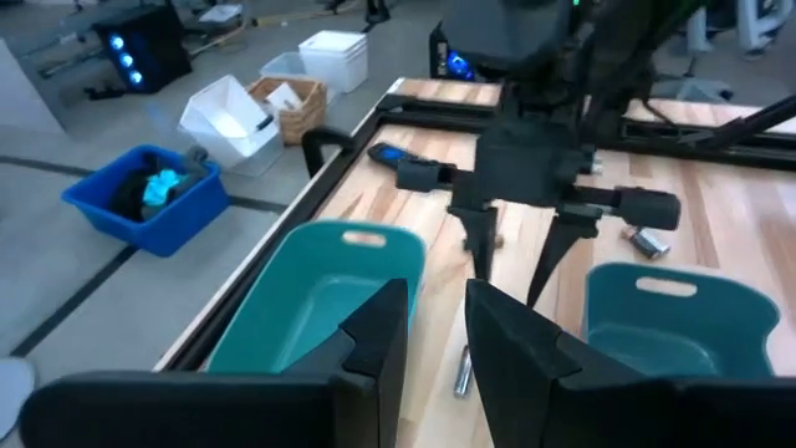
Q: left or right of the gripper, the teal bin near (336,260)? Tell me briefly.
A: Left, judging by the image.
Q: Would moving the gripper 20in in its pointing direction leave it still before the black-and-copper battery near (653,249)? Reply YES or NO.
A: NO
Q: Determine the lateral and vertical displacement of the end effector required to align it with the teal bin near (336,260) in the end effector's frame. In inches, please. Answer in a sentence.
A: Move the gripper 3.3in left and 5.3in down.
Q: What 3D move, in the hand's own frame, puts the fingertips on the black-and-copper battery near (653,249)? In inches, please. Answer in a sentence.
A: Move 10.8in right, 4.8in down and 12.7in forward.
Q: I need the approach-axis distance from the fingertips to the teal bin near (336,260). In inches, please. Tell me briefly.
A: Roughly 12.5in ahead of the tips.
